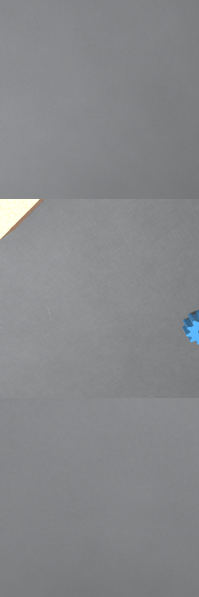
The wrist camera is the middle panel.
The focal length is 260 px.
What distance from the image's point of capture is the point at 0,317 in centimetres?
40.7

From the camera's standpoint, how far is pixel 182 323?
0.410 metres

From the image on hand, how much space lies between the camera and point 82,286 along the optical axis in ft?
1.250

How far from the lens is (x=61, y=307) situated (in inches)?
15.65

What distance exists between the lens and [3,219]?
274 mm

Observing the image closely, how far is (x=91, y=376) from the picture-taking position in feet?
1.518

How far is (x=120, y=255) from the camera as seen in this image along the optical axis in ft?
1.179

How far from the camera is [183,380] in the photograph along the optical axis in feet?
1.524

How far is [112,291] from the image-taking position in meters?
0.385
